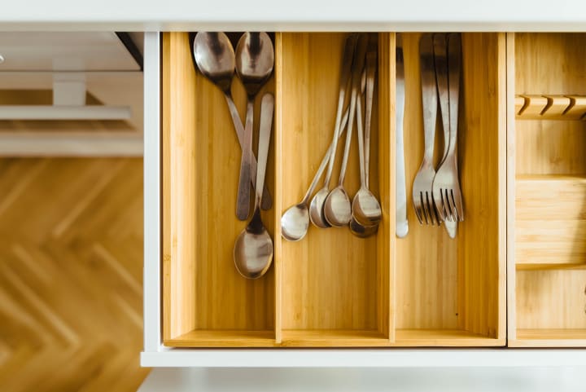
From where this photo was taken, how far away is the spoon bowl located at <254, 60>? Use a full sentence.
The spoon bowl located at <254, 60> sits 35.8 inches from the camera.
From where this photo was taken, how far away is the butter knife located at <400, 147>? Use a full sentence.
The butter knife located at <400, 147> sits 36.0 inches from the camera.
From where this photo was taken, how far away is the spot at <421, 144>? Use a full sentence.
The spot at <421, 144> sits 36.9 inches from the camera.
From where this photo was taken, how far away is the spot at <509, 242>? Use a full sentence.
The spot at <509, 242> sits 32.8 inches from the camera.
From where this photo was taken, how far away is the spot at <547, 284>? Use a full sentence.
The spot at <547, 284> sits 36.9 inches from the camera.
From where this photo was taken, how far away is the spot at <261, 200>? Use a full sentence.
The spot at <261, 200> sits 36.4 inches from the camera.
